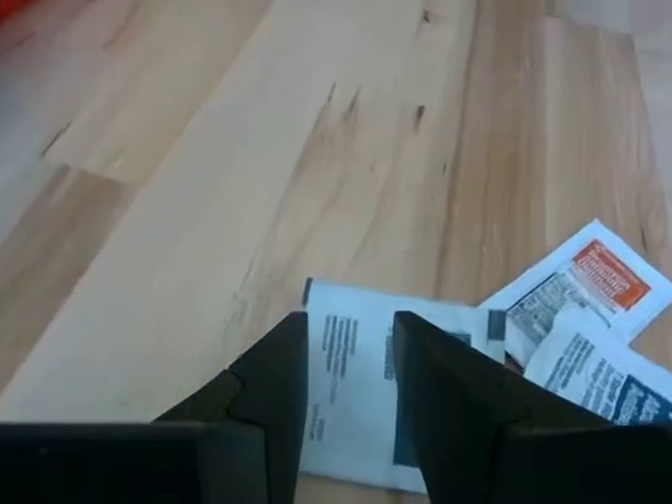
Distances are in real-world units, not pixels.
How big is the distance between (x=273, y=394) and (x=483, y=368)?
0.035 m

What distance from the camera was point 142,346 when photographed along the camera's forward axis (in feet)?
0.380

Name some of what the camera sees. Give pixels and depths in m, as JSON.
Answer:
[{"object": "dark-printed white packet", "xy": [350, 388], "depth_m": 0.116}]

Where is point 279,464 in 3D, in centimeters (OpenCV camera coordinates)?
(-0.8, 3.1, 6.6)

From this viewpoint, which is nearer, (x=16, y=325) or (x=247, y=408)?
(x=247, y=408)

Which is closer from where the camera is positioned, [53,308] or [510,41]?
[53,308]

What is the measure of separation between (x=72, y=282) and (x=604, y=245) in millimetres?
166

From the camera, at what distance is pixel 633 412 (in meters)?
0.122

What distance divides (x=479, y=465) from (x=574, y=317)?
87 mm

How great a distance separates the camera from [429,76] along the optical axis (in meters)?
0.198

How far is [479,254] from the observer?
146 millimetres

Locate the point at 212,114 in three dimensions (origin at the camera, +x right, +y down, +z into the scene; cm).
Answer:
(-4.7, -5.2, 16.9)

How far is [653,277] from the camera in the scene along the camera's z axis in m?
0.148

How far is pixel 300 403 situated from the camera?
0.085 meters

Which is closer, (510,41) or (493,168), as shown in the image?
(493,168)

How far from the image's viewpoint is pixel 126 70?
0.586 ft

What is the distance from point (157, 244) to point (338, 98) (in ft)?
0.308

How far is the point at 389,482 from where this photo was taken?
0.105m
